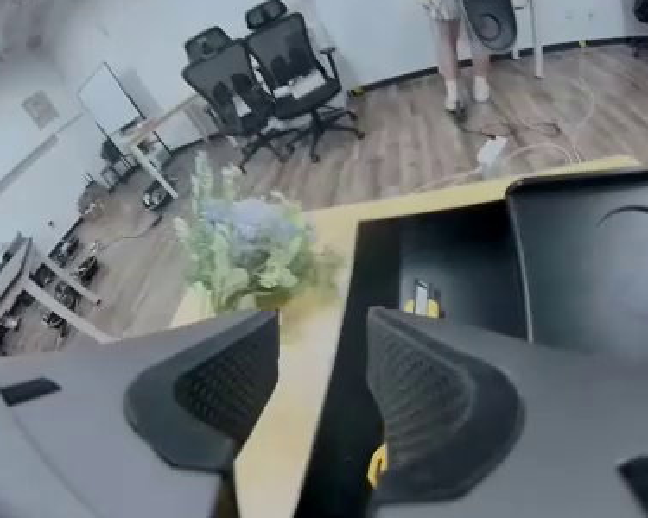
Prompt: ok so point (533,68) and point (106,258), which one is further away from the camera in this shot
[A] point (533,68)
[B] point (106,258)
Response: B

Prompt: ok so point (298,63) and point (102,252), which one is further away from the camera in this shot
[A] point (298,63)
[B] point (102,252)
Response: B

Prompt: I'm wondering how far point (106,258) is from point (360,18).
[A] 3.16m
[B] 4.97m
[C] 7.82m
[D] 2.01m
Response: A

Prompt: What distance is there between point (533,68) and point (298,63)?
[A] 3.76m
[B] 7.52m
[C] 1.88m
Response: C

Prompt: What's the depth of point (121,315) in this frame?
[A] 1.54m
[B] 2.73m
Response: A

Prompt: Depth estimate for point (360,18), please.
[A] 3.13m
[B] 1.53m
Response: B

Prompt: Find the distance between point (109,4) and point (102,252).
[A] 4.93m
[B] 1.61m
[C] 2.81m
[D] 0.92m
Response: C

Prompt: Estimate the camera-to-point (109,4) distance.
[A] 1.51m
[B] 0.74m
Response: A

